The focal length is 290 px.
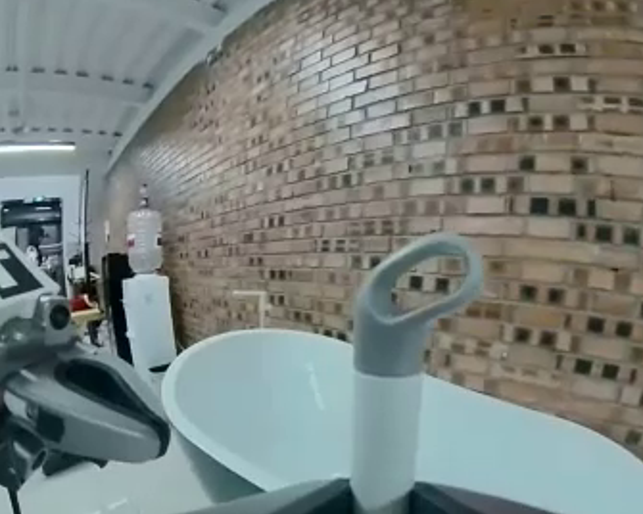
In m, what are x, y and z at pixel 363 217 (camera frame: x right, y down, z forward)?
(0.143, -0.139, 1.029)

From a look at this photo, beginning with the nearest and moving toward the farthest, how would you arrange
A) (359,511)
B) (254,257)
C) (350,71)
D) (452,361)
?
(359,511)
(452,361)
(350,71)
(254,257)

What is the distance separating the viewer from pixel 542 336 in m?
0.608

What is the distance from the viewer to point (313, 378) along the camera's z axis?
953 millimetres

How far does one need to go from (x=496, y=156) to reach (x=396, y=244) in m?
0.399

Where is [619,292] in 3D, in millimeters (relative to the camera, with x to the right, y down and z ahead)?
(712, 36, 486)

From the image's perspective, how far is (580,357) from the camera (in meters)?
0.530

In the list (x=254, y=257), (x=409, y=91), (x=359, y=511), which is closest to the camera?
(x=359, y=511)

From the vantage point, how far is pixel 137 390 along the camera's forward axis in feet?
0.553

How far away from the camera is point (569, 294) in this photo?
22.55 inches

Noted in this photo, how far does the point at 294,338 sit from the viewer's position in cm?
103.9

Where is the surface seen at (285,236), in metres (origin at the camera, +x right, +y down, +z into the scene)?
(-0.158, -0.089, 1.314)

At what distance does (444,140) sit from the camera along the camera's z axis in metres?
0.838

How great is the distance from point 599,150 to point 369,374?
2.851ft

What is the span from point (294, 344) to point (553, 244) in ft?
2.893

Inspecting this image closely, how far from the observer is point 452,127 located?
32.36 inches

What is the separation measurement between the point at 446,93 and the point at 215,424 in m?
1.169

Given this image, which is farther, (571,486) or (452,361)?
(452,361)

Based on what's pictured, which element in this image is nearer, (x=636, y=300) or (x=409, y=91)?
(x=636, y=300)

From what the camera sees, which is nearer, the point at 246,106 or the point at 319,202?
the point at 319,202

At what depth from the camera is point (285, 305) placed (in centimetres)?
131.3

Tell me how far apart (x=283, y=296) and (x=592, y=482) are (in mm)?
1283

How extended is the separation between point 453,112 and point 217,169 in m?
1.335
